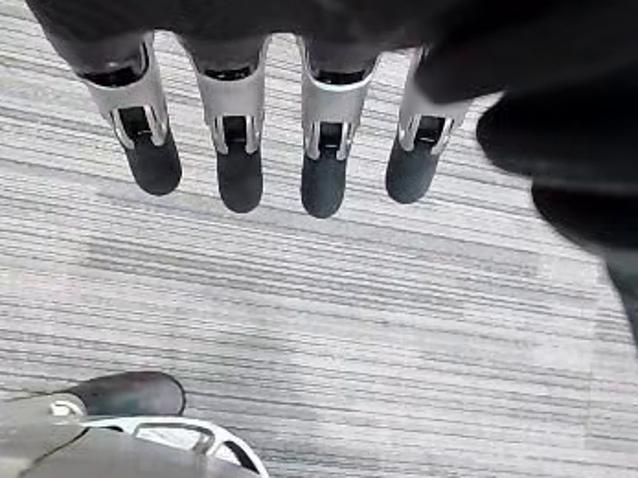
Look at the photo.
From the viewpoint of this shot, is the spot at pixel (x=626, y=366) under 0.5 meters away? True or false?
false
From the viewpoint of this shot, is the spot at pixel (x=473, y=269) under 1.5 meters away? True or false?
true
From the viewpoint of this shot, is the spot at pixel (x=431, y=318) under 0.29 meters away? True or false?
false
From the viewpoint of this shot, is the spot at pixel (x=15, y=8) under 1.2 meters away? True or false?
true
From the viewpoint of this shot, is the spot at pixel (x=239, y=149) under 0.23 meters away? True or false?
true
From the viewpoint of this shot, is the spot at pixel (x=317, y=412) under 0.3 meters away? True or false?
false
